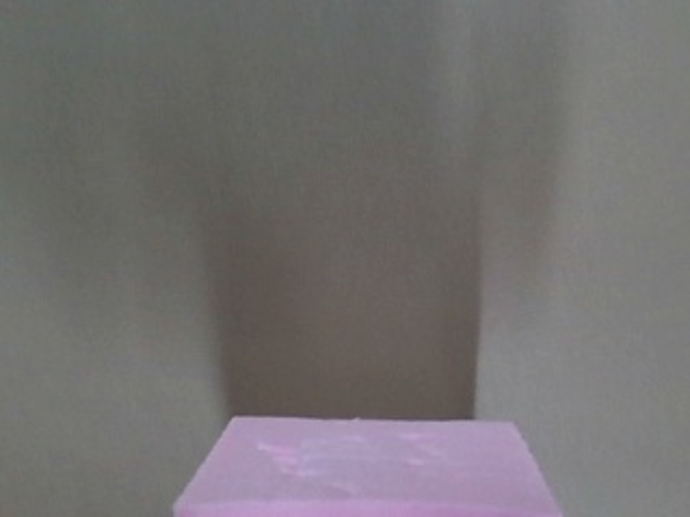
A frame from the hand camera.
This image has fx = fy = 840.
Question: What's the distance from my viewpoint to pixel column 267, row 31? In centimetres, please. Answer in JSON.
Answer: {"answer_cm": 21.0}

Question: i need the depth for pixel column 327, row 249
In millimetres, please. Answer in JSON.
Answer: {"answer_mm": 217}

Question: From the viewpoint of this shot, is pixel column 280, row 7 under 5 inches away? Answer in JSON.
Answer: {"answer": false}

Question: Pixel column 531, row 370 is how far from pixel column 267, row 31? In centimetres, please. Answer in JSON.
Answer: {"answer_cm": 10.9}

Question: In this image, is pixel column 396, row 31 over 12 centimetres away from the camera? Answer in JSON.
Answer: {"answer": true}

